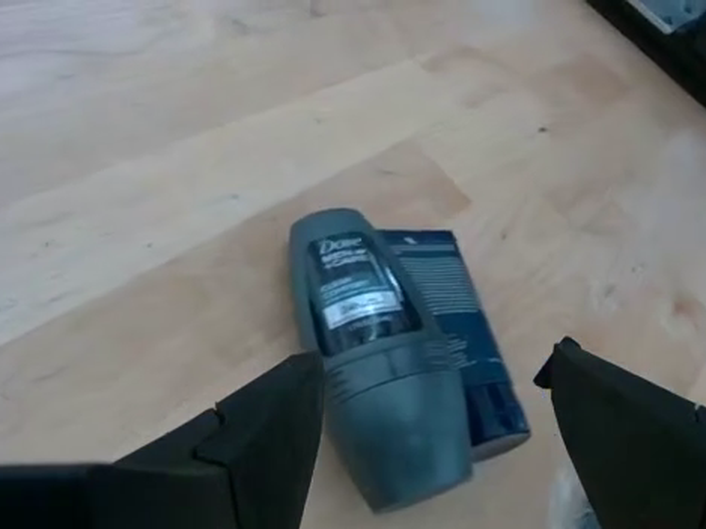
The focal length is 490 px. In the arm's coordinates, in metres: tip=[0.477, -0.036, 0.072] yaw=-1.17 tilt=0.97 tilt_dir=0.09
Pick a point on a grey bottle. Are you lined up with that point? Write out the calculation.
Grey bottle: pixel (366, 350)
Spot straight below the gripper: (378, 403)
Error right in the picture ≈ -0.004 m
Error up in the picture ≈ 0.015 m
Picture right, in the arm's axes = (cos(yaw), sin(yaw)) = (cos(-1.17), sin(-1.17)) = (0.390, -0.921)
Picture up, in the arm's axes = (-sin(yaw), cos(yaw)) = (0.921, 0.390)
Move = error right × picture right + error up × picture up = -0.004 × (0.390, -0.921) + 0.015 × (0.921, 0.390) = (0.012, 0.010) m
Target = tip + move = (0.477, -0.036) + (0.012, 0.010) = (0.489, -0.026) m
Distance to move = √(0.012² + 0.010²) = 0.016 m
Lined up (within 0.02 m)? 0.016 < 0.02, so yes
